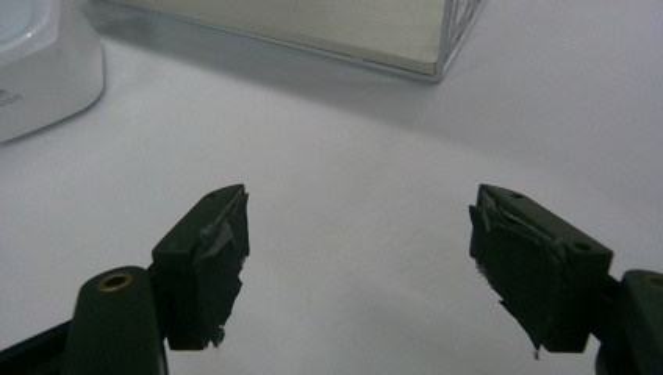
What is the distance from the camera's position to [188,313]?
68mm

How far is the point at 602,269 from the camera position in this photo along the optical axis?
0.213 feet

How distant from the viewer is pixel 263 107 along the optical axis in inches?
9.45

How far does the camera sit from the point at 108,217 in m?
0.209

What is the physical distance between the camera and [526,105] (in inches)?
8.16

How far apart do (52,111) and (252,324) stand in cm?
22.8

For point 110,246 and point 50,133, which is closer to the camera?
point 110,246

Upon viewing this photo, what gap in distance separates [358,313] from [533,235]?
0.339ft

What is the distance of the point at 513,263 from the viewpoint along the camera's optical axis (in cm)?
8.0

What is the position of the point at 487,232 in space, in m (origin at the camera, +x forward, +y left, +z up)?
(0.090, -0.041, -0.012)

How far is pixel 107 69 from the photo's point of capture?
0.962 feet

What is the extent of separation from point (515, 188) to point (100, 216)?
24.5 cm

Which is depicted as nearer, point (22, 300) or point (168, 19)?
point (22, 300)

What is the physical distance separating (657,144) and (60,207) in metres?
0.356

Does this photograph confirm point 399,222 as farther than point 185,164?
No

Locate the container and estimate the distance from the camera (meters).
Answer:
(38, 71), 0.229 meters

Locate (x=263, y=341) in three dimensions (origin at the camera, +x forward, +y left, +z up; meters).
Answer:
(0.159, 0.032, -0.072)

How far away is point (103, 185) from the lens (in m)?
0.224
